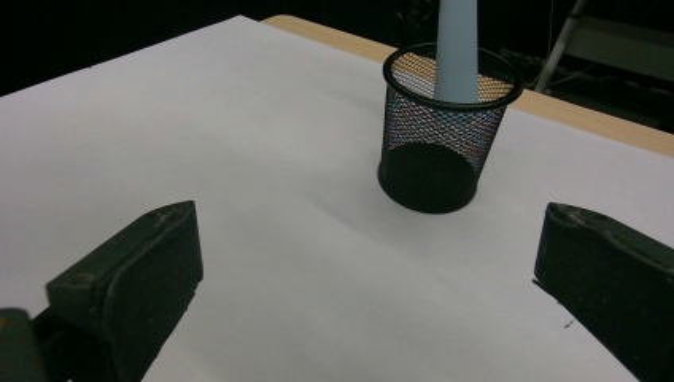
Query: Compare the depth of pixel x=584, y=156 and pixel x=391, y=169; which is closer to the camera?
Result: pixel x=391, y=169
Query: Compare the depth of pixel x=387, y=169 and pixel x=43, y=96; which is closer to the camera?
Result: pixel x=387, y=169
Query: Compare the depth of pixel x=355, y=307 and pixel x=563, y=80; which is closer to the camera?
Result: pixel x=355, y=307
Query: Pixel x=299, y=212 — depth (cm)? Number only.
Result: 26.4
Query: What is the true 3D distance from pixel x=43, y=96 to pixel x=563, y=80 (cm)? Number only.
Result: 194.1
